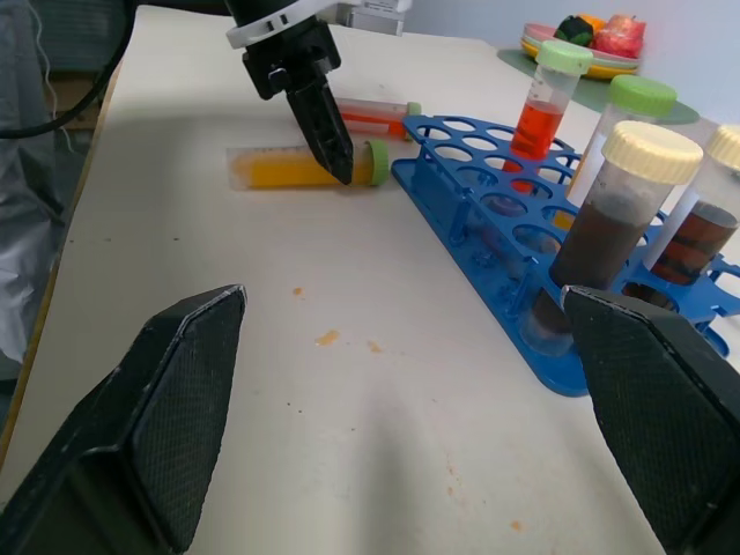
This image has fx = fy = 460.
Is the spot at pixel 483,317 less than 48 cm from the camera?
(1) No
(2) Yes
2
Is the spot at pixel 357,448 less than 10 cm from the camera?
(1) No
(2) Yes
1
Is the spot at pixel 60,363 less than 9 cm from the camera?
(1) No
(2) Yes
1
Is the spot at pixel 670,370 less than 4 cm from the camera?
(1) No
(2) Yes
1
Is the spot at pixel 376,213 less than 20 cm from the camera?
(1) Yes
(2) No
2
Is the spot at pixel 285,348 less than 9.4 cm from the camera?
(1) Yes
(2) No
2
